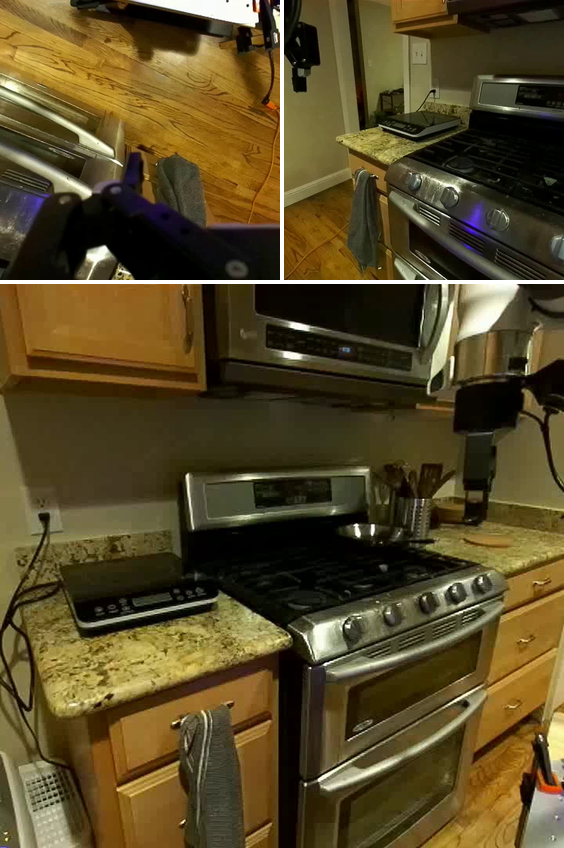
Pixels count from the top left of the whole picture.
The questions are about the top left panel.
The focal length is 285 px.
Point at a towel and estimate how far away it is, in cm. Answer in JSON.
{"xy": [180, 183], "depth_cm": 88.0}
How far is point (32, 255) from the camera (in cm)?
8.1
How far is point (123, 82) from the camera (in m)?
1.346
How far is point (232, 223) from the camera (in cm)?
167.6
